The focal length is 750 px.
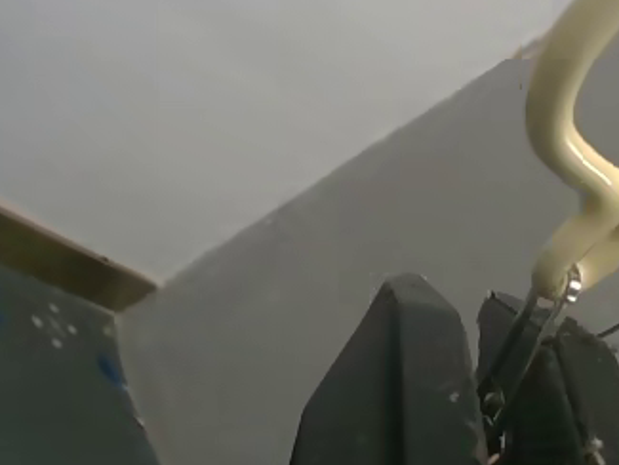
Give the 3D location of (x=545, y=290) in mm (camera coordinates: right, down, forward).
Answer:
(27, 7, 84)

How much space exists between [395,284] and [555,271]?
0.019 m

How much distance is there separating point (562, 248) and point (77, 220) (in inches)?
37.42

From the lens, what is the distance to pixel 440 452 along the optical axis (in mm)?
62

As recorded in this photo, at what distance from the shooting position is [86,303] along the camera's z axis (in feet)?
3.687

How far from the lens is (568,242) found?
8.2cm

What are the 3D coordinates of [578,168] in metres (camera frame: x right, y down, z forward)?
(0.028, -0.007, 0.076)

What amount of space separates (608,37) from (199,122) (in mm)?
858

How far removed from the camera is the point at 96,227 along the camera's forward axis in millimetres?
997

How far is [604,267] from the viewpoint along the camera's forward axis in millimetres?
82

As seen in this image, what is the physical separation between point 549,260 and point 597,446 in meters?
0.026

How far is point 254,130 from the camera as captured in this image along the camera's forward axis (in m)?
0.931

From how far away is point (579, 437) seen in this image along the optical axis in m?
0.066

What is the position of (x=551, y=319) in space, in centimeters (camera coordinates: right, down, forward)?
(2.6, 0.9, 7.7)

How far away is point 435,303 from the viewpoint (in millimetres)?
77

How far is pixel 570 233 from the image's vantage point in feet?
0.269
